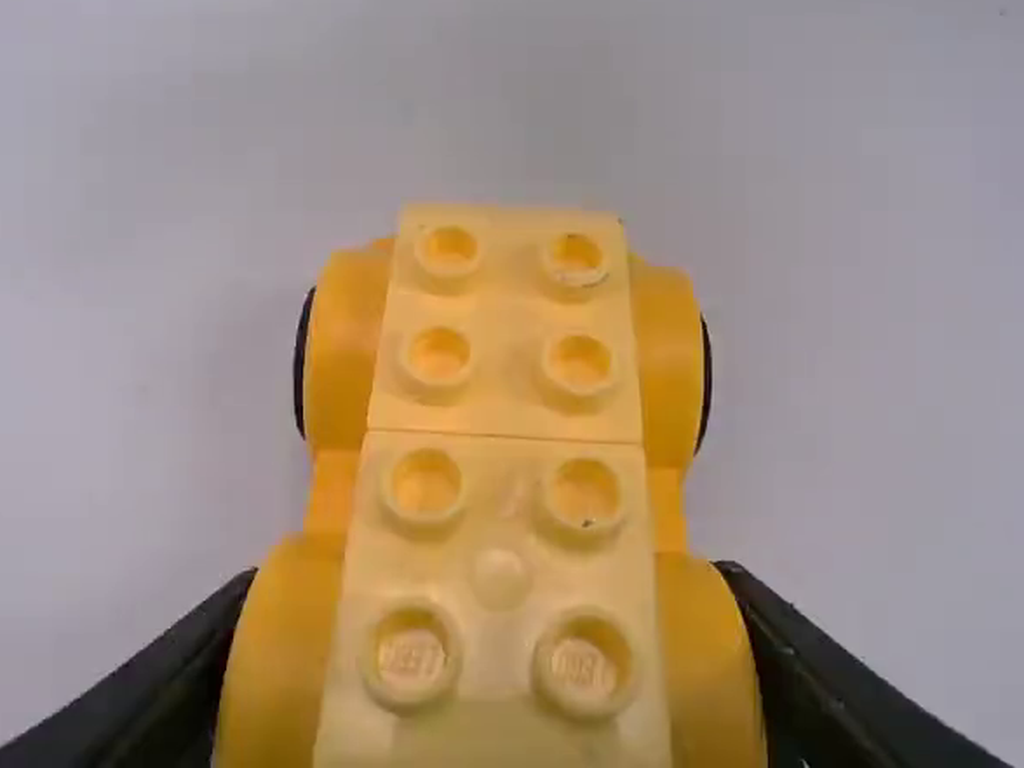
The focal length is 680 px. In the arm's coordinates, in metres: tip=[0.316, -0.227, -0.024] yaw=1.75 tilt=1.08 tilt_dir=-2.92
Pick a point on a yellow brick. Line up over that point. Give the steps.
Yellow brick: at (507, 331)
Spot straight below the gripper: (488, 603)
Gap right in the picture ≈ 0.006 m
Gap up in the picture ≈ 0.021 m
Picture right, in the arm's axes = (cos(yaw), sin(yaw)) = (cos(1.75), sin(1.75)) = (-0.178, 0.984)
Picture up, in the arm's axes = (-sin(yaw), cos(yaw)) = (-0.984, -0.178)
Move = gap right × picture right + gap up × picture up = 0.006 × (-0.178, 0.984) + 0.021 × (-0.984, -0.178) = (-0.022, 0.002) m
New position = tip + move = (0.316, -0.227) + (-0.022, 0.002) = (0.294, -0.225) m
Distance to move = √((-0.022)² + 0.002²) = 0.022 m
Lined up before the move (within 0.02 m)? 0.022 ≥ 0.02, so no
